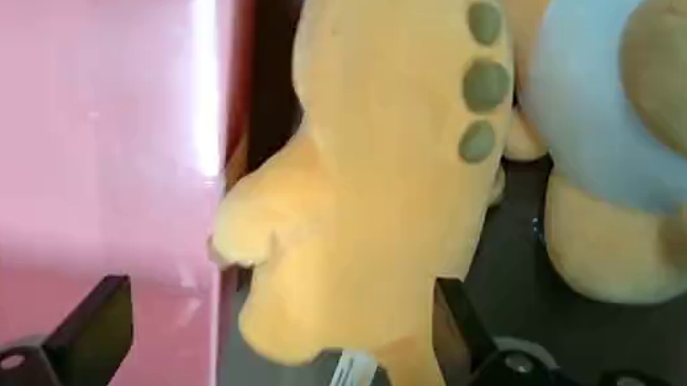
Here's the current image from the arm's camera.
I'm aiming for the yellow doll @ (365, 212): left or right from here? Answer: right
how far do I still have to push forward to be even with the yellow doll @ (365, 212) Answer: about 3.3 inches
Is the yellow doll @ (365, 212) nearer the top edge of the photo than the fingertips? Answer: yes
